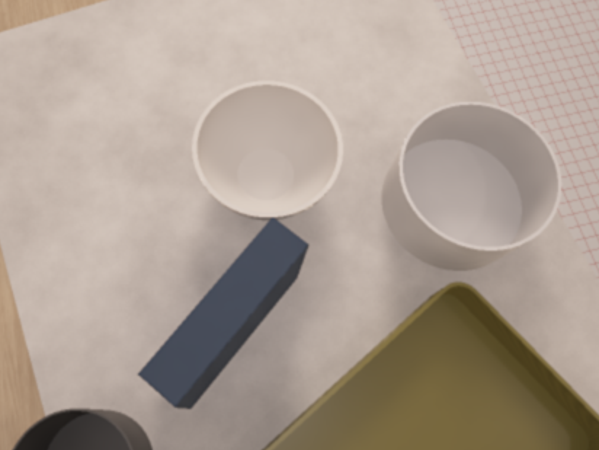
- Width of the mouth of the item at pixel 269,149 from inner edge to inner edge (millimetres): 96 mm
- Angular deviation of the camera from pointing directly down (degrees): 20 degrees
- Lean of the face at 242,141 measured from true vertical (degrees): 43 degrees
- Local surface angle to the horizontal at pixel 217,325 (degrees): 0 degrees
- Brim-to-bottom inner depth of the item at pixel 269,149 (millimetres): 46 mm
